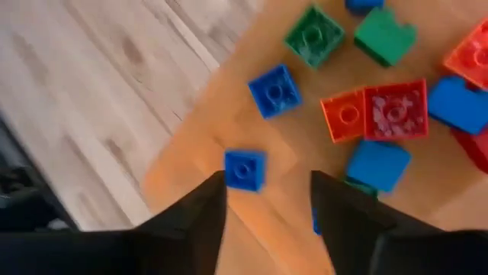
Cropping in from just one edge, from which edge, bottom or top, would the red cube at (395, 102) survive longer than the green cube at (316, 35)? Top
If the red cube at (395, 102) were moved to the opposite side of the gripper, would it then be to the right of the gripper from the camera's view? No
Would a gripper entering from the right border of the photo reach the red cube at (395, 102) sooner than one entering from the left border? Yes
